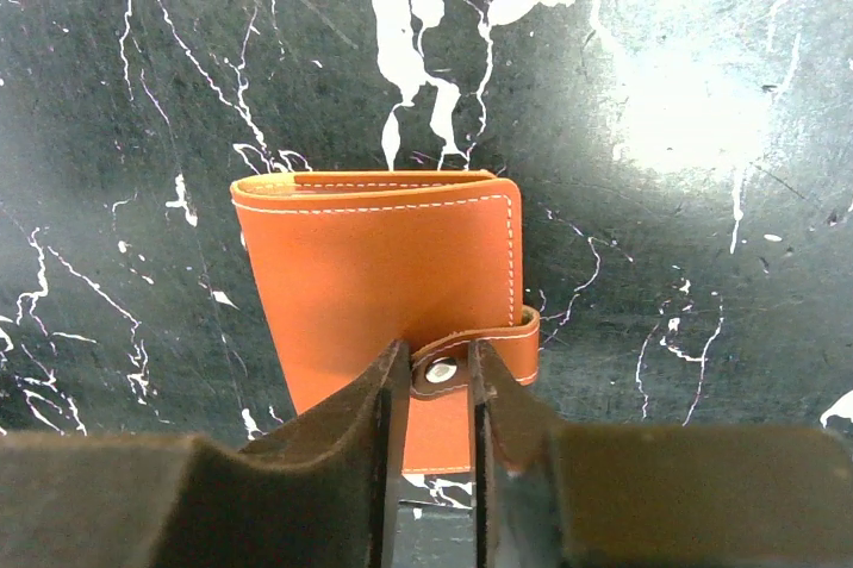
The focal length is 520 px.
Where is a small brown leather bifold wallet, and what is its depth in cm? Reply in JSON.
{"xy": [384, 249], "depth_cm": 13.0}
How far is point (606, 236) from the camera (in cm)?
14.5
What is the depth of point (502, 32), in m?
0.12
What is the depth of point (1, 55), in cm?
13.7
